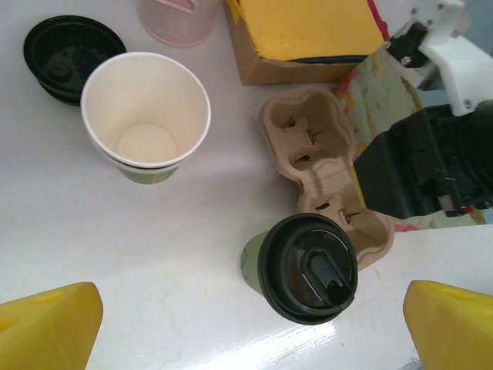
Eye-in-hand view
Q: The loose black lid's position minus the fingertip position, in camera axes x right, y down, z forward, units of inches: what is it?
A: (-7.4, -6.6, 8.4)
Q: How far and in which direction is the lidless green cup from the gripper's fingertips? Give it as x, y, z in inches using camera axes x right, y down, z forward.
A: (-4.0, -4.1, 8.2)
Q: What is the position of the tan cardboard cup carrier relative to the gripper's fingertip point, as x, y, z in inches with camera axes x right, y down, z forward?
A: (3.3, -1.8, 9.5)
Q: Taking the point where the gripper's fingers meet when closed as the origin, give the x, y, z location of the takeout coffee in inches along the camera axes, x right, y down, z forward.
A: (1.8, 1.2, 5.6)
